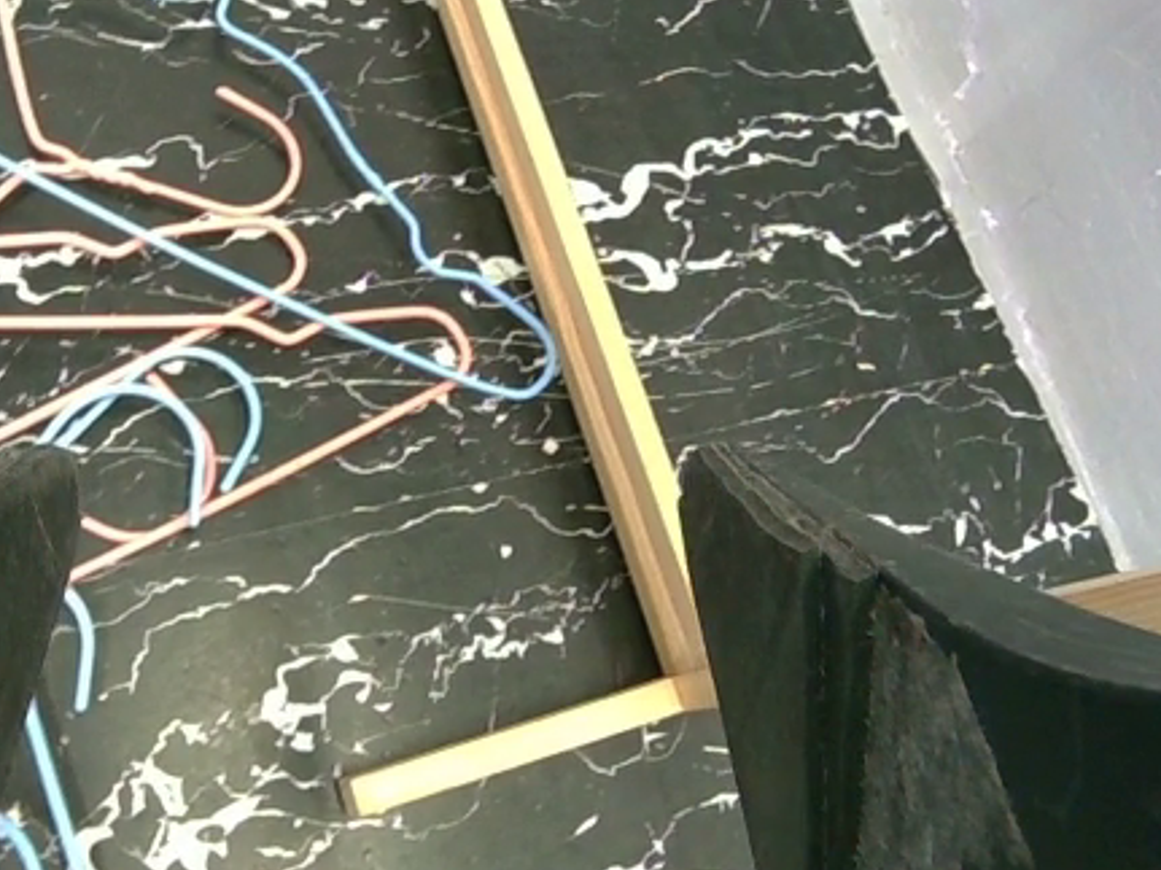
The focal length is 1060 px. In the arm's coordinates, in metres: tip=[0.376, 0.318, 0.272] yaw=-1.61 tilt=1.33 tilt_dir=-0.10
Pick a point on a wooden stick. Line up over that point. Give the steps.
Wooden stick: pixel (607, 389)
Where the gripper would land: (225, 692)
Error right in the image ≈ 0.134 m
Error up in the image ≈ 0.111 m
Image right, in the arm's axes = (cos(yaw), sin(yaw)) = (cos(-1.61), sin(-1.61)) = (-0.039, -0.999)
Image up, in the arm's axes = (-sin(yaw), cos(yaw)) = (0.999, -0.039)
Move = error right × image right + error up × image up = 0.134 × (-0.039, -0.999) + 0.111 × (0.999, -0.039) = (0.106, -0.138) m
Goal = tip + move = (0.376, 0.318) + (0.106, -0.138) = (0.482, 0.180) m
Length of the move = √(0.106² + (-0.138)²) = 0.174 m
Lined up before the move (within 0.02 m)? 0.174 ≥ 0.02, so no
